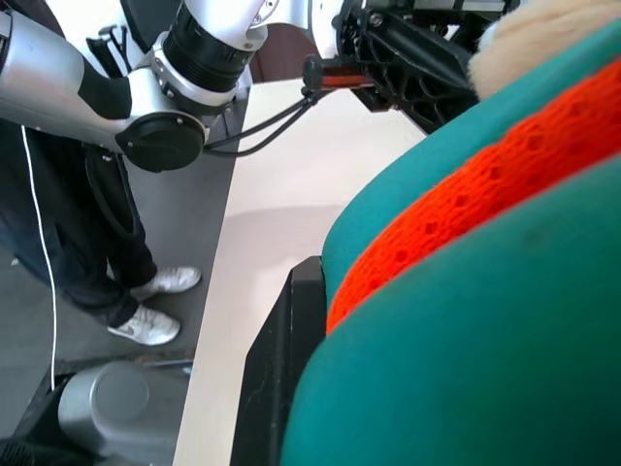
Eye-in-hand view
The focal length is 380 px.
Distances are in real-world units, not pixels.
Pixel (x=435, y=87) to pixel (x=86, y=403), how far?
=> 0.373 meters
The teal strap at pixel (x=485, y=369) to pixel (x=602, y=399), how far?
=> 0.015 meters
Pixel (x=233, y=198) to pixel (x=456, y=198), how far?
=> 0.376 meters
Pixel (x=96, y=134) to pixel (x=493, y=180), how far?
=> 0.293 meters
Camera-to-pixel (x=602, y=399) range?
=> 0.049 meters
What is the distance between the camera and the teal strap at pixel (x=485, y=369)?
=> 0.051 meters
